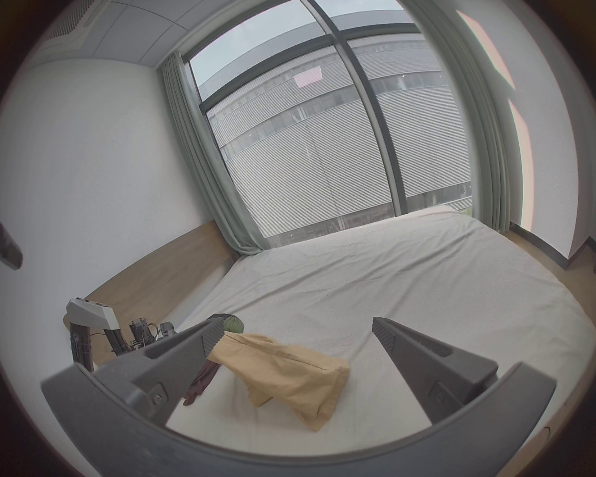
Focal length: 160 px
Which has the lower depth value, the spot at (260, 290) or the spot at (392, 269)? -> The closer one is the spot at (392, 269).
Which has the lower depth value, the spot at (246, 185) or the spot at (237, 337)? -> The closer one is the spot at (237, 337).
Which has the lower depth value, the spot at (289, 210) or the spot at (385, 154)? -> The closer one is the spot at (385, 154).
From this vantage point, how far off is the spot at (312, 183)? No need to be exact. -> 136 cm or so.
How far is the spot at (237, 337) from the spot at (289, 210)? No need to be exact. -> It's about 124 cm.
